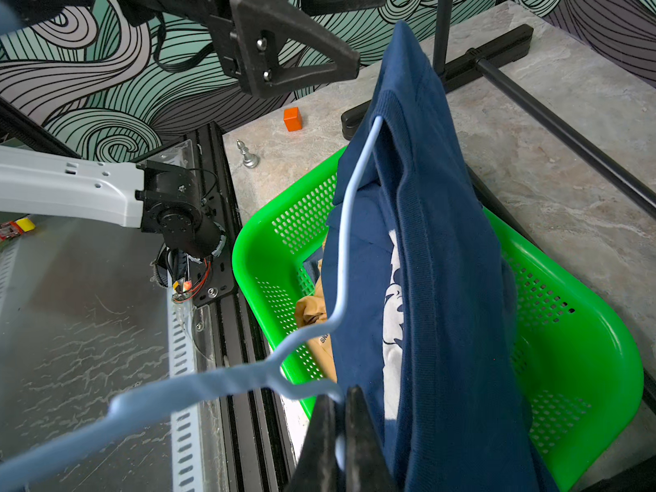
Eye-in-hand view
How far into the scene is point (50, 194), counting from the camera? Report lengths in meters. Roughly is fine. Roughly 0.30 m.
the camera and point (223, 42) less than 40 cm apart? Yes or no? yes
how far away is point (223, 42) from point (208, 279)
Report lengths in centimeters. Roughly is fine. About 33 cm, straight-line.
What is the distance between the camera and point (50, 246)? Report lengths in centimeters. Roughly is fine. 57 cm, roughly.
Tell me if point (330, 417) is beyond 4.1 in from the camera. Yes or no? no
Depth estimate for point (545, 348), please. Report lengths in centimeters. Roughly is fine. Maybe 29 cm.
